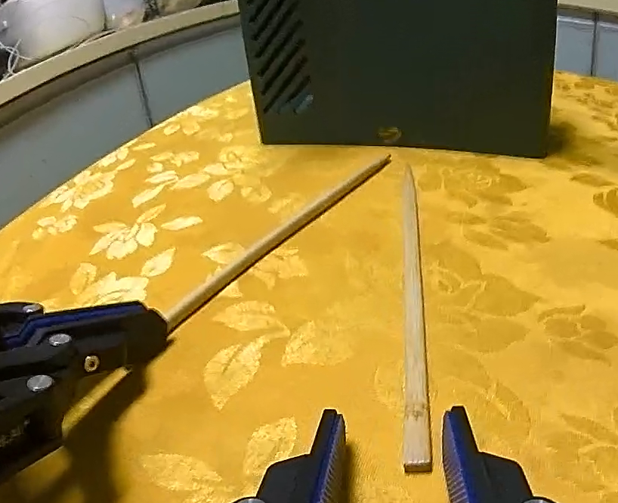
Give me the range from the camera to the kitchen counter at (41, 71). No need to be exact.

Around 26 inches

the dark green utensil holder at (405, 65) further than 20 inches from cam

No

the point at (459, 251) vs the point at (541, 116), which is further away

The point at (541, 116)

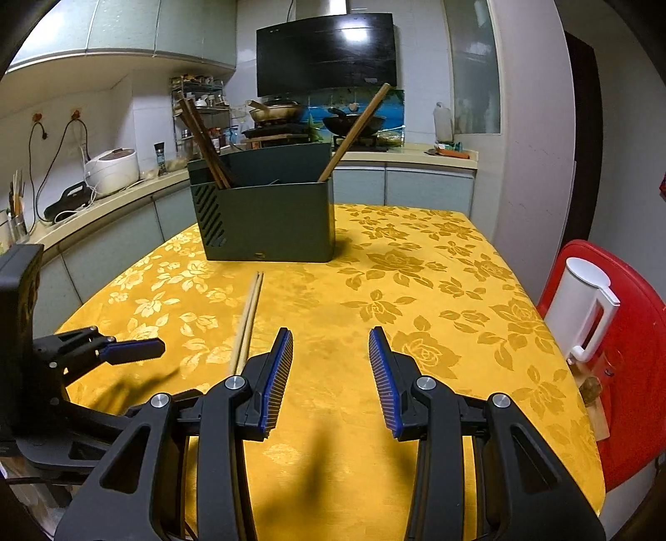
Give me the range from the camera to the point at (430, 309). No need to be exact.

Around 10 inches

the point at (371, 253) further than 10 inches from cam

Yes

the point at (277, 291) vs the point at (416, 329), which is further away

The point at (277, 291)

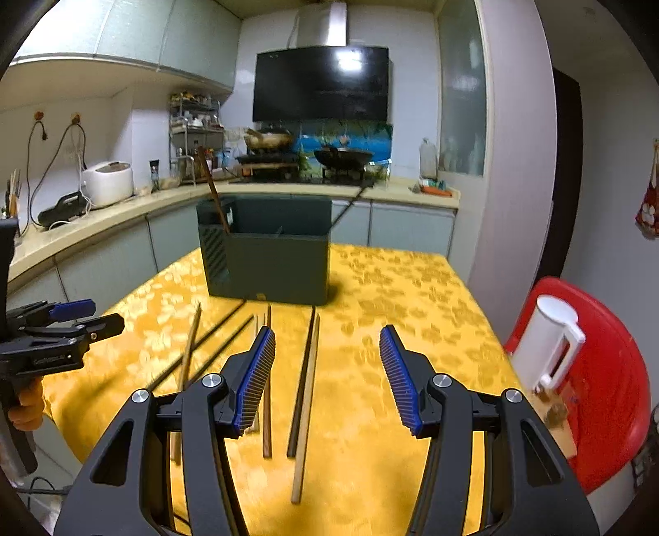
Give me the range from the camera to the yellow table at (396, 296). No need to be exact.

Around 17 inches

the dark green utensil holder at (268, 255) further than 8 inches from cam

Yes

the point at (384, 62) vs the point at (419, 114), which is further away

The point at (419, 114)

